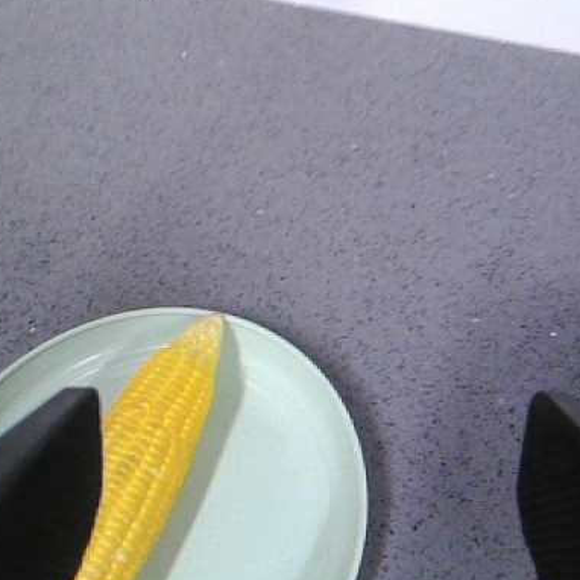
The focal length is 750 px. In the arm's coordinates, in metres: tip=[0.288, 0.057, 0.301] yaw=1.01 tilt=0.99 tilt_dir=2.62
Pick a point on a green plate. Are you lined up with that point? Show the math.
Green plate: at (254, 561)
Going straight down, the gripper lands: below the picture
Error right in the picture ≈ -0.035 m
Error up in the picture ≈ 0.038 m
Picture right, in the arm's axes = (cos(yaw), sin(yaw)) = (cos(1.01), sin(1.01)) = (0.532, 0.847)
Picture up, in the arm's axes = (-sin(yaw), cos(yaw)) = (-0.847, 0.532)
Move = error right * picture right + error up * picture up = -0.035 * (0.532, 0.847) + 0.038 * (-0.847, 0.532) = (-0.051, -0.009) m
Goal = tip + move = (0.288, 0.057) + (-0.051, -0.009) = (0.237, 0.048) m
Length of the move = sqrt((-0.051)^2 + (-0.009)^2) = 0.052 m
Lined up (within 0.02 m)? 0.052 >= 0.02, so no
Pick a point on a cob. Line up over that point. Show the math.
Cob: at (154, 425)
Going straight down, the gripper lands: below the picture
Error right in the picture ≈ -0.077 m
Error up in the picture ≈ 0.085 m
Picture right, in the arm's axes = (cos(yaw), sin(yaw)) = (cos(1.01), sin(1.01)) = (0.532, 0.847)
Picture up, in the arm's axes = (-sin(yaw), cos(yaw)) = (-0.847, 0.532)
Move = error right * picture right + error up * picture up = -0.077 * (0.532, 0.847) + 0.085 * (-0.847, 0.532) = (-0.113, -0.020) m
Goal = tip + move = (0.288, 0.057) + (-0.113, -0.020) = (0.175, 0.037) m
Length of the move = sqrt((-0.113)^2 + (-0.020)^2) = 0.115 m
Already lined up (within 0.02 m)? 0.115 >= 0.02, so no
